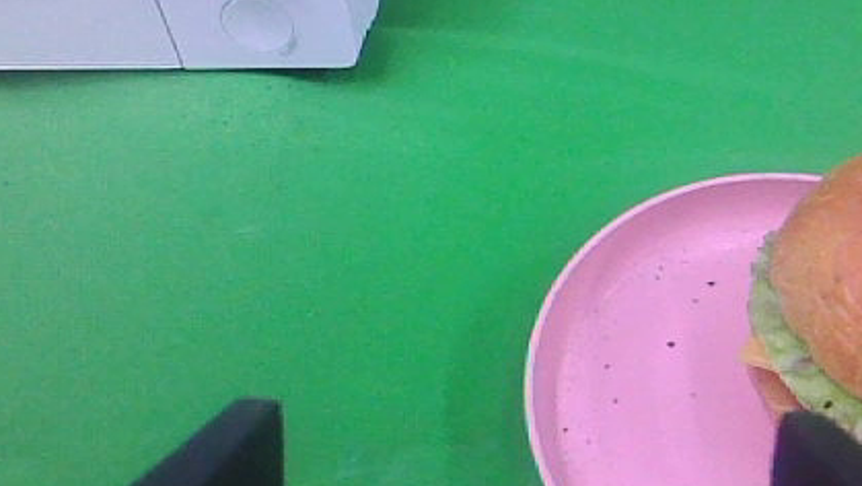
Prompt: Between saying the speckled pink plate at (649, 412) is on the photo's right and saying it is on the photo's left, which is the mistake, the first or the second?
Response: the second

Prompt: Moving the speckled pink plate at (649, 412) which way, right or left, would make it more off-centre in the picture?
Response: right

